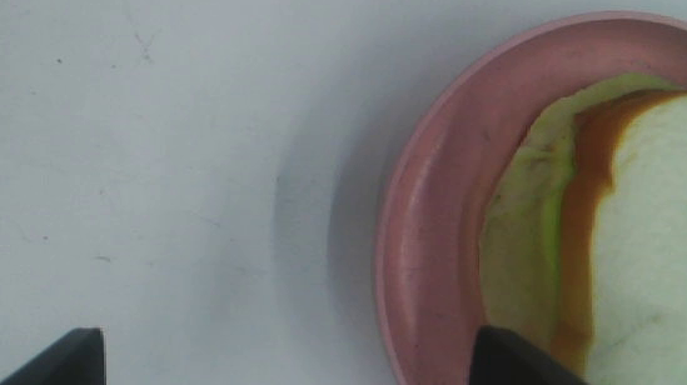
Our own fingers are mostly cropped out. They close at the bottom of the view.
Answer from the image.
The TCP must translate sideways to align with the round pink plate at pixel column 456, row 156, by 3 in right.
The camera's distance to the round pink plate comes out to 10 in.
